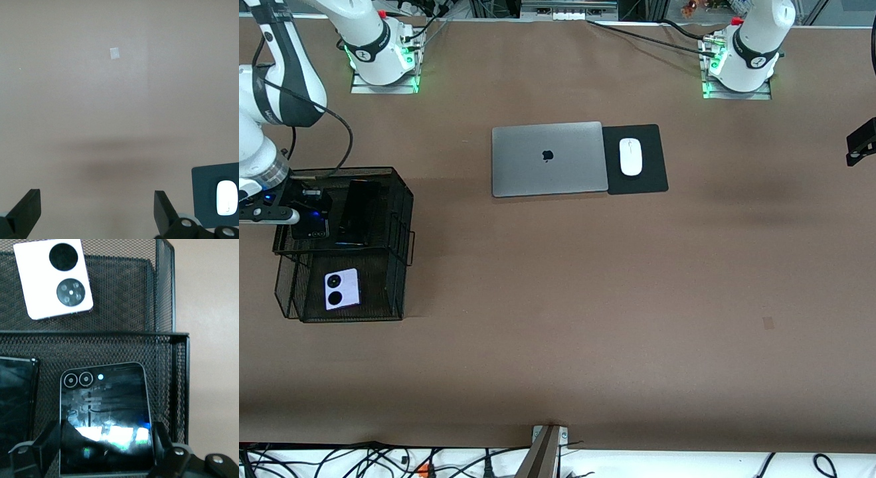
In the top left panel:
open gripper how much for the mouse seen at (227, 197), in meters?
0.061

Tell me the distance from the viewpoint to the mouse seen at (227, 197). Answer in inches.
22.5

